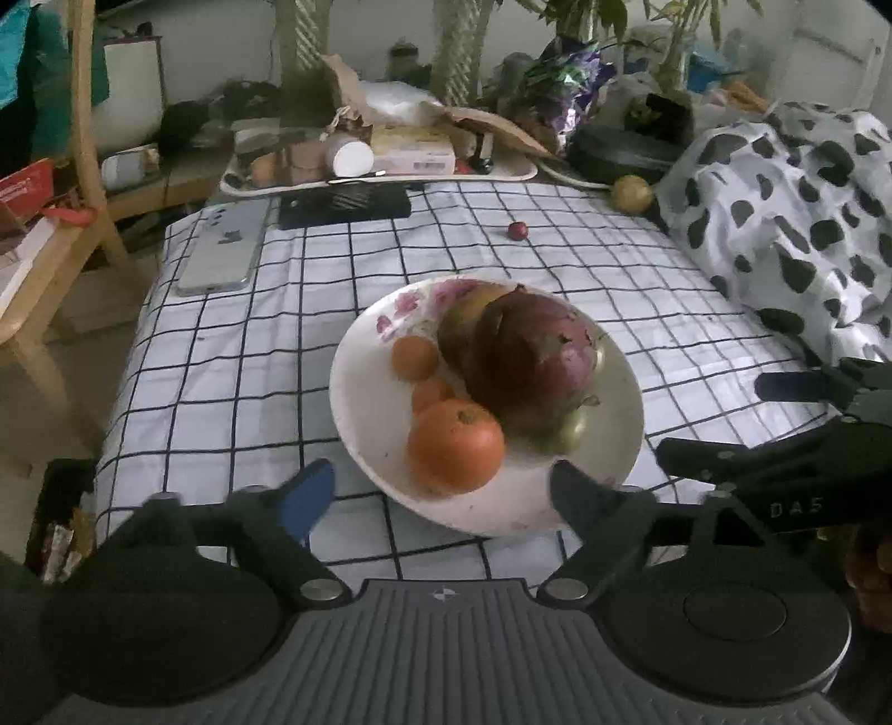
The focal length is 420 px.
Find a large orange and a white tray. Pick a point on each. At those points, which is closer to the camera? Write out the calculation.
Large orange: at (456, 441), depth: about 20.0 cm
White tray: at (509, 164), depth: about 54.4 cm
Depths: 20.0 < 54.4
Closer: large orange
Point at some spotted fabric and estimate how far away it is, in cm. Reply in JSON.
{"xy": [779, 204], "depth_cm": 42.5}
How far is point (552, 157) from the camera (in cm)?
53.4
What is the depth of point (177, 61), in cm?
65.8
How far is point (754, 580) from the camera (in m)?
0.047
